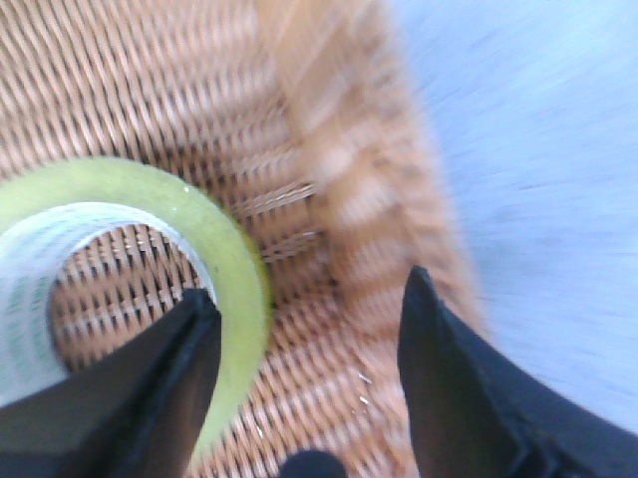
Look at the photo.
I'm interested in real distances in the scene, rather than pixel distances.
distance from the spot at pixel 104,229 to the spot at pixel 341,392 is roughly 12 cm
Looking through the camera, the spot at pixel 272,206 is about 22 cm away.
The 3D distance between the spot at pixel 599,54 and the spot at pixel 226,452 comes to 27 cm.
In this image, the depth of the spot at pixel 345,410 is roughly 22 cm.
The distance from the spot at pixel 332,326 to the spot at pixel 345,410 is 4 cm.
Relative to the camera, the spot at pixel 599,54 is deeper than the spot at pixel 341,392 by 4 cm.
